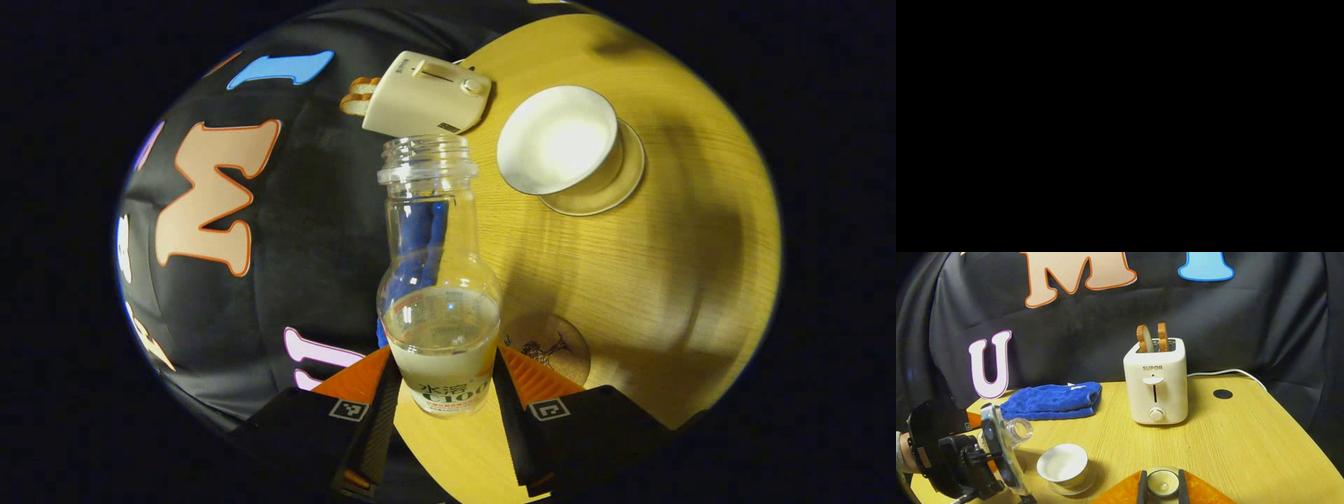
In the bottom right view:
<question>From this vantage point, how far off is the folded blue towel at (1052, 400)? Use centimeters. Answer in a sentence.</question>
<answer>The distance from the camera to the folded blue towel at (1052, 400) is 54.4 centimeters.</answer>
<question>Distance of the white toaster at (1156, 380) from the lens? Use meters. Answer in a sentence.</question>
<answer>From the lens, the white toaster at (1156, 380) is about 0.333 meters away.</answer>
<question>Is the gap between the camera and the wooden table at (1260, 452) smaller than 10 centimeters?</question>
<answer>Nope.</answer>
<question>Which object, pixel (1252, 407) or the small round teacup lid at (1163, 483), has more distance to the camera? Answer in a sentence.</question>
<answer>Of pixel (1252, 407) and the small round teacup lid at (1163, 483), the more remote from the camera is pixel (1252, 407).</answer>
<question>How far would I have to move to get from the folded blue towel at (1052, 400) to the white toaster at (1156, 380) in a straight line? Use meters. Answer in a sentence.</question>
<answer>The vector from the folded blue towel at (1052, 400) to the white toaster at (1156, 380) has a length of 0.344 meters.</answer>
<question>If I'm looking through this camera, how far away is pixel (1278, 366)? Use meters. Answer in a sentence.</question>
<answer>Along the camera's viewing axis, pixel (1278, 366) is 0.469 meters out.</answer>
